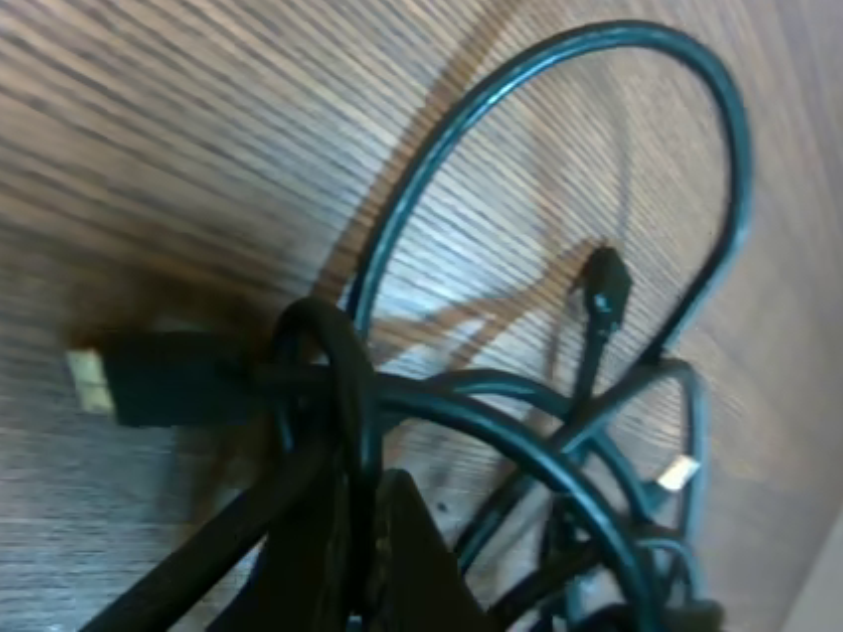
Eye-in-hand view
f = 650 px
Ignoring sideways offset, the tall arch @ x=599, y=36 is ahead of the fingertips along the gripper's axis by 8.6 cm.
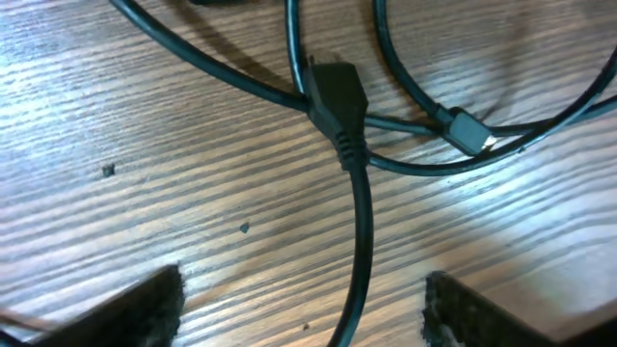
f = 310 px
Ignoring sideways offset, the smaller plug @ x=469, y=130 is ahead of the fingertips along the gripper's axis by 7.0 cm.
